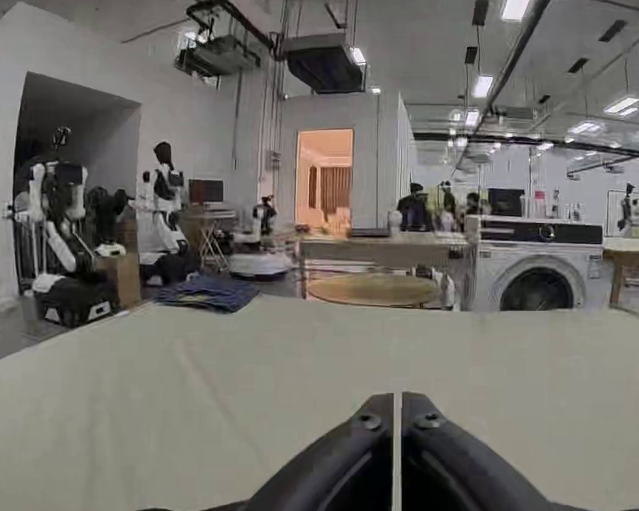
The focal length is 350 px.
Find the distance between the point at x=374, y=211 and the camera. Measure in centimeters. 629.5 centimeters
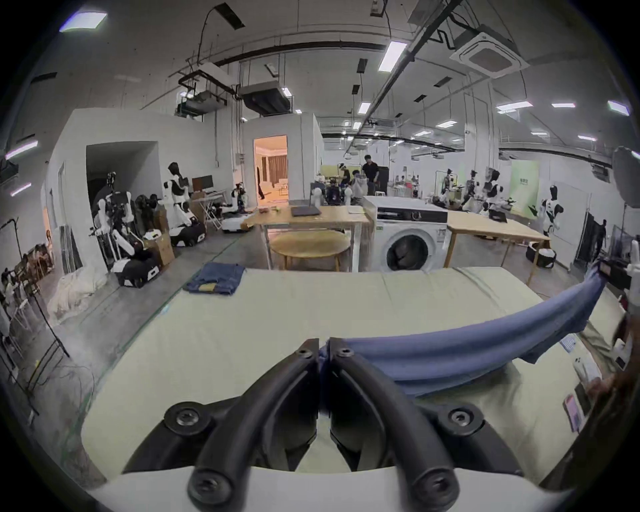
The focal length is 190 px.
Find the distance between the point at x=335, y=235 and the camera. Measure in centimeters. 193.6 centimeters
